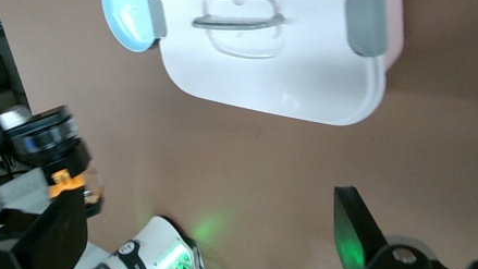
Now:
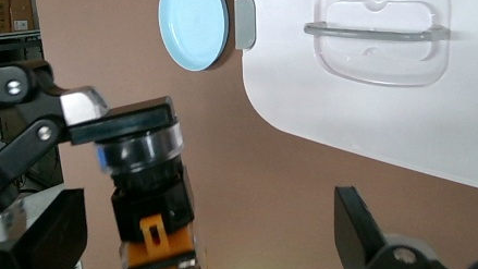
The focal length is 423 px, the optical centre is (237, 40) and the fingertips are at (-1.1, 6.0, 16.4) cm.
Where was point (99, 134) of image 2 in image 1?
[24, 132]
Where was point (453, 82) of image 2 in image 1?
[290, 53]
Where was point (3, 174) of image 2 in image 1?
out of view
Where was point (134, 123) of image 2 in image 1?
[43, 123]
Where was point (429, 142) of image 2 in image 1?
[283, 95]
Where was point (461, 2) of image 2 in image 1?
out of view
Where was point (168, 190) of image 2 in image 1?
[68, 155]
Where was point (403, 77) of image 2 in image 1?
[262, 51]
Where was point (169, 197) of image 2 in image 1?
[69, 159]
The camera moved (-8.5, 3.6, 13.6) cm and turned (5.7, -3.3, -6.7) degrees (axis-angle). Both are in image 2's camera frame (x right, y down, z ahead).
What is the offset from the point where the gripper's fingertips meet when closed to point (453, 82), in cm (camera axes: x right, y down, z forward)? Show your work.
In image 1: (290, 53)
Lens distortion: small
With the camera's turn undone = (290, 53) rotated by (-5.7, 3.3, 6.7) degrees = (311, 103)
Shift in x = 311 − 453 = -142 px
Pixels from centre = 311 − 237 = 74 px
Depth = (focal length × move right − pixels from centre × move ahead) ÷ shift = (423 × (-8.5) − 74 × 13.6) ÷ (-142) = (-3595.5 − 1006.4) ÷ (-142) = -4601.9 ÷ (-142) = 32.4 cm
Right of the camera = (x − centre x) × depth ÷ focal length = (453 − 237) × 32.4 ÷ 423 = 16.5 cm
Down from the camera = (y − centre y) × depth ÷ focal length = (82 − 40) × 32.4 ÷ 423 = 3.2 cm
From the fingertips = (right, down, depth) − fingertips = (16.5, 3.2, 32.4) − (-1.1, 6.0, 16.4) = (17.6, -2.8, 16.0) cm
Between the fingers? no
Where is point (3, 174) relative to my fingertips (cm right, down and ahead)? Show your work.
In image 1: out of view, so can't triangulate
Estimated depth ≈ 18.8 cm
Right of the camera = (x − centre x) × depth ÷ focal length = (3 − 237) × 18.8 ÷ 423 = -10.4 cm
Down from the camera = (y − centre y) × depth ÷ focal length = (174 − 40) × 18.8 ÷ 423 = 6.0 cm
From the fingertips = (right, down, depth) − fingertips = (-10.4, 6.0, 18.8) − (-1.1, 6.0, 16.4) = (-9.3, 0.0, 2.4) cm
Between the fingers? no
